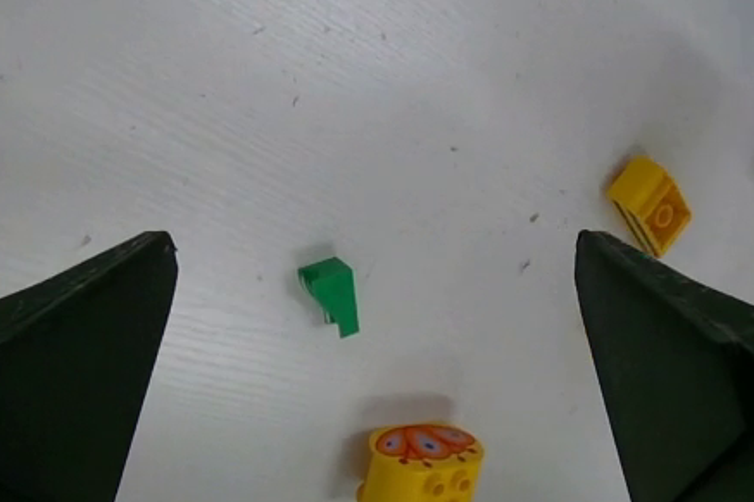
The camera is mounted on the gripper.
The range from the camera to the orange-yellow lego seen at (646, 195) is 37.7 cm.
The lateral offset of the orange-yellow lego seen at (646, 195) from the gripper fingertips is 14.6 cm to the right.
